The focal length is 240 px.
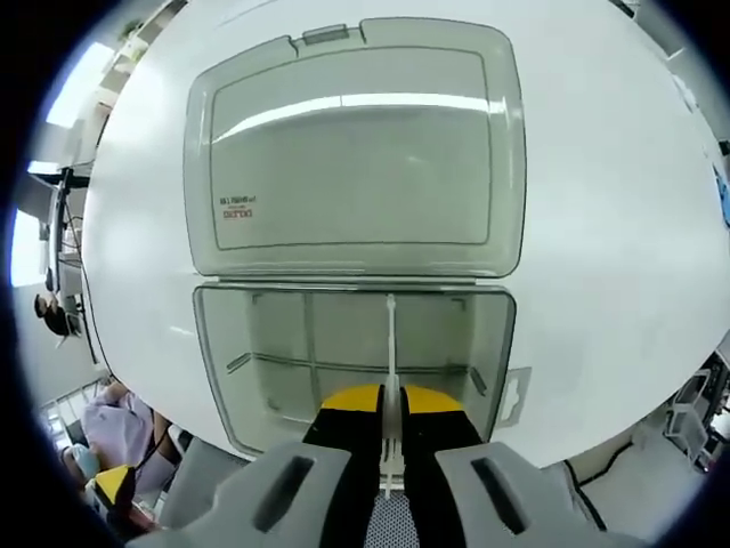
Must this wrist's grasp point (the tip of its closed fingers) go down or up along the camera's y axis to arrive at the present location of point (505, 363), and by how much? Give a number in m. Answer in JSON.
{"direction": "up", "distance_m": 0.018}

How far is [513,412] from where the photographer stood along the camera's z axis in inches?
3.84

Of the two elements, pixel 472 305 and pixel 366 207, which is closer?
pixel 366 207

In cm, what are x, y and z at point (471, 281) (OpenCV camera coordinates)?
(3.7, 0.1, 9.7)

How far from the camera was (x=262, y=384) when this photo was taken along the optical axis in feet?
0.509

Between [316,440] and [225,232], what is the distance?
4.25 inches

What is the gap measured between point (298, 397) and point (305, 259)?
0.362ft

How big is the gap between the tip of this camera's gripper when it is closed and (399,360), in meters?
0.018

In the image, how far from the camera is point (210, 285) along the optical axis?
0.341ft

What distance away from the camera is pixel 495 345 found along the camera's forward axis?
0.330ft

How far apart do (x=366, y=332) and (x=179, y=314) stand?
0.179m

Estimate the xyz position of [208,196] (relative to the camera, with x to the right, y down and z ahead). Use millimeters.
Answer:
(-94, -44, 98)

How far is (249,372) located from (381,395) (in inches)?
4.40

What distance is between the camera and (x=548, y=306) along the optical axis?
0.445ft

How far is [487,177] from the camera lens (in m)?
0.090

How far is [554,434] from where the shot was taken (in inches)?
5.62

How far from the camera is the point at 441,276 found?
98mm

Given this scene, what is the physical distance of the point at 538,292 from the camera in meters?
0.135

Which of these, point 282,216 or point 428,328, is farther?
point 428,328

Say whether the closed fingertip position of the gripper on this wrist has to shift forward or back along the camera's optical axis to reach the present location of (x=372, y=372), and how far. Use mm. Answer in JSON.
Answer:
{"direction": "forward", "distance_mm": 19}

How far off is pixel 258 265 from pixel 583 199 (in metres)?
0.218

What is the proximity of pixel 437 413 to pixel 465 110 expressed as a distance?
0.124m

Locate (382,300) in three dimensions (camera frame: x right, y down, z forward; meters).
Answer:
(0.000, 0.013, 0.141)

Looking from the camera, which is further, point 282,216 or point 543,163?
point 543,163

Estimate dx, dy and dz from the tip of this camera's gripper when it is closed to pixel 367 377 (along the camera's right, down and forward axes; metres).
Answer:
(-0.021, 0.009, 0.020)
